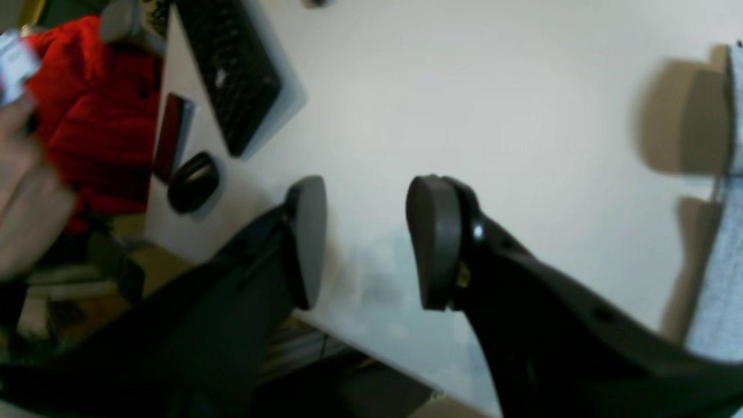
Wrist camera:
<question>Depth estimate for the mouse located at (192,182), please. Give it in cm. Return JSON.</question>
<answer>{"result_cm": 41.9}</answer>
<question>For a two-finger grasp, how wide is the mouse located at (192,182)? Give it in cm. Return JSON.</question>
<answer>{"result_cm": 5.7}</answer>
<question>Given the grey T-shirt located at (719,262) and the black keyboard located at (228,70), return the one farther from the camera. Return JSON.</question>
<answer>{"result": "black keyboard"}</answer>
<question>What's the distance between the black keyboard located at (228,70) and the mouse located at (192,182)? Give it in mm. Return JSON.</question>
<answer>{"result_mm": 153}</answer>
